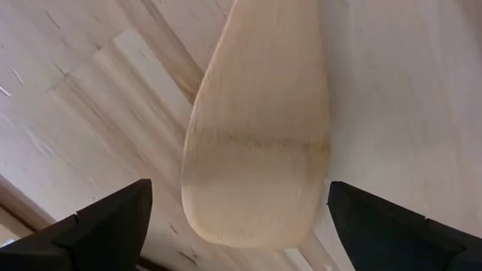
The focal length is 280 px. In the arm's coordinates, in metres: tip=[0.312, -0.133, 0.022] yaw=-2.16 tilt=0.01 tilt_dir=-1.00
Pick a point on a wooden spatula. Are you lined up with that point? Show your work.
Wooden spatula: at (260, 156)
Spot straight below the gripper: (240, 186)
Error right in the picture ≈ 0.008 m
Error up in the picture ≈ 0.014 m
Picture right, in the arm's axes = (cos(yaw), sin(yaw)) = (cos(-2.16), sin(-2.16)) = (-0.556, -0.831)
Picture up, in the arm's axes = (-sin(yaw), cos(yaw)) = (0.831, -0.556)
Move = error right × picture right + error up × picture up = 0.008 × (-0.556, -0.831) + 0.014 × (0.831, -0.556) = (0.007, -0.014) m
New position = tip + move = (0.312, -0.133) + (0.007, -0.014) = (0.319, -0.147) m
Distance to move = √(0.007² + (-0.014)²) = 0.016 m
Lined up (within 0.02 m)? 0.016 < 0.02, so yes
